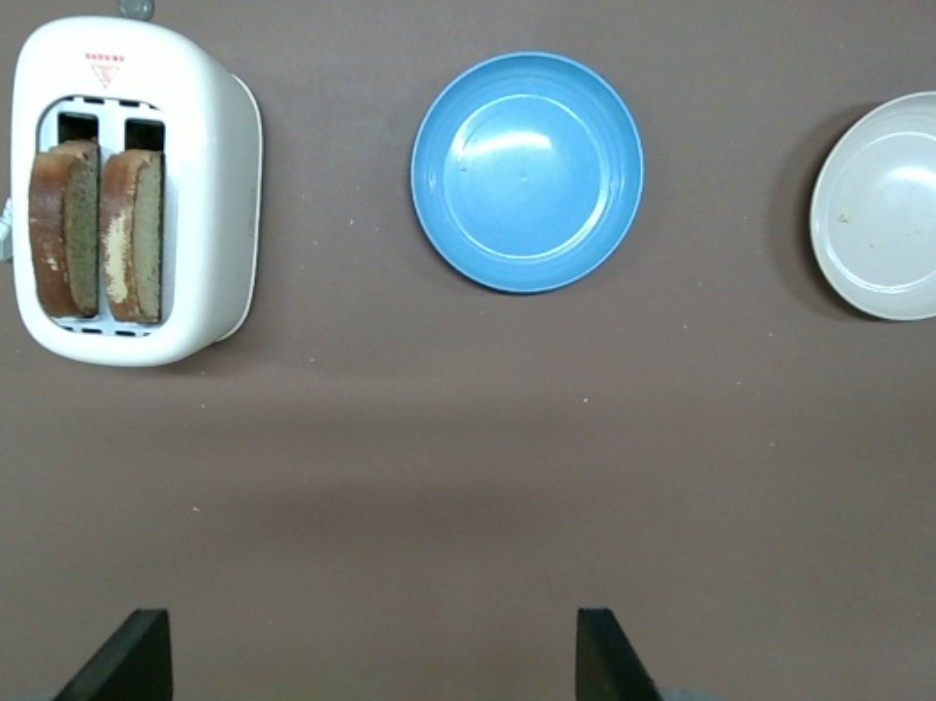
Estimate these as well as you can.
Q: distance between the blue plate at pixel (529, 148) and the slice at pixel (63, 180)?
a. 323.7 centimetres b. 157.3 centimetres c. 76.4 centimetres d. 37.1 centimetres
d
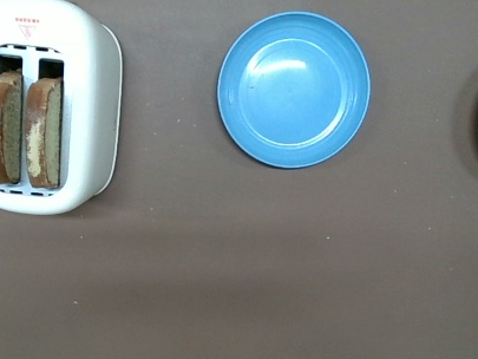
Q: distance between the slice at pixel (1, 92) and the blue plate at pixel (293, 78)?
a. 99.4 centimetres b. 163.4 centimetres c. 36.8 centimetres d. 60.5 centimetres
c
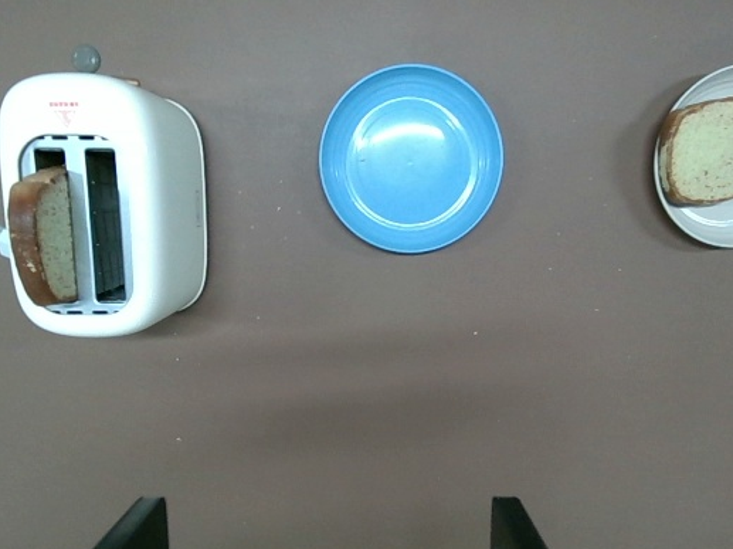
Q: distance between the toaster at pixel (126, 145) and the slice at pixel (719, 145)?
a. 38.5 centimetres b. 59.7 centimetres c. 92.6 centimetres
b
